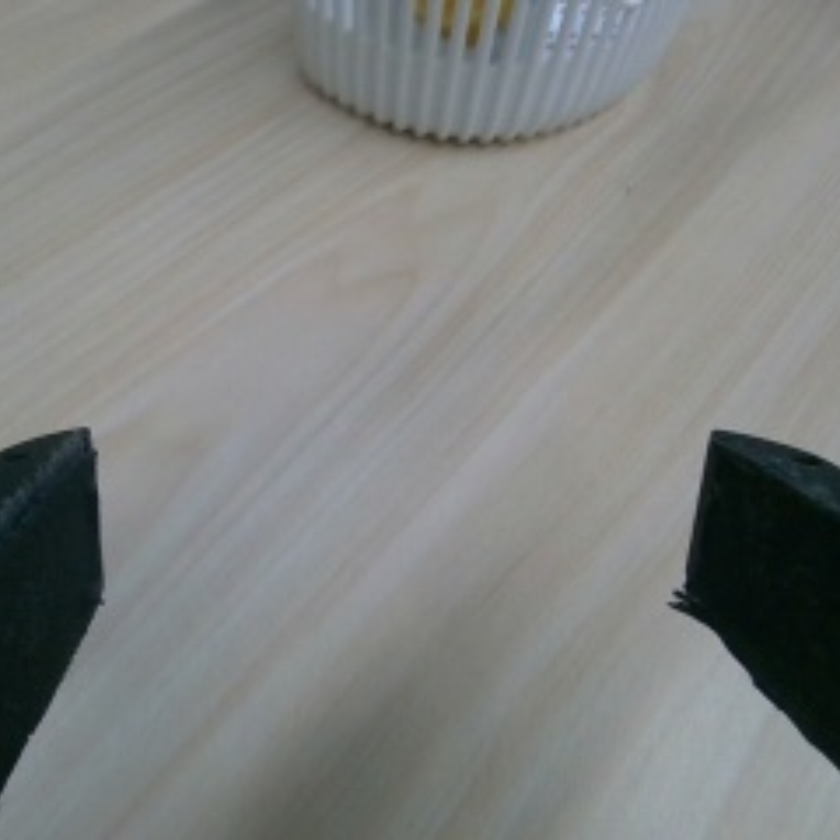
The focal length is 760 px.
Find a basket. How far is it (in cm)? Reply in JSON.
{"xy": [488, 68], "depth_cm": 22.4}
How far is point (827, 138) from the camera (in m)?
0.26
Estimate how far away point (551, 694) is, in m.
0.16
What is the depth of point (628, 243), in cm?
22.9
